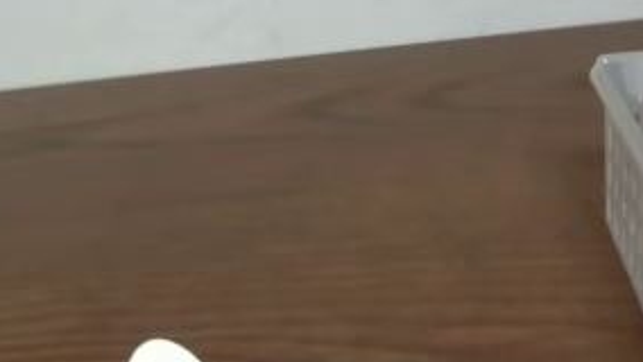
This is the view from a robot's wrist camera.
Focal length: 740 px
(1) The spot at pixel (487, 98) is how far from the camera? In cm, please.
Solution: Roughly 51.0 centimeters.
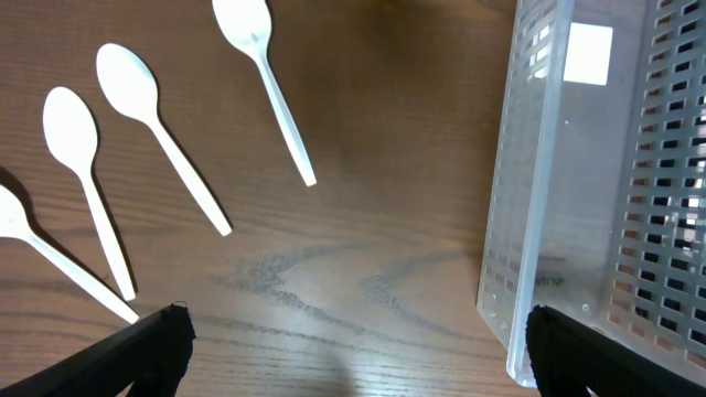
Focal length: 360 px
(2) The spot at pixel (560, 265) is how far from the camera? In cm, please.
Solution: Roughly 28.6 centimeters.
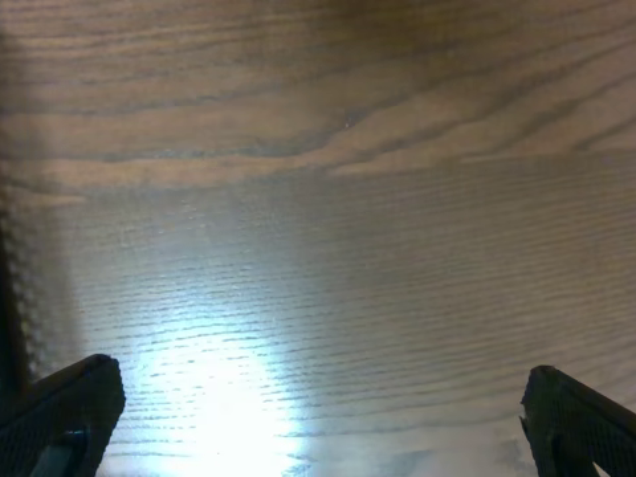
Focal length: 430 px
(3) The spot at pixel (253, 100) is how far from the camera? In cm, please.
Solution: Roughly 23.7 centimeters.
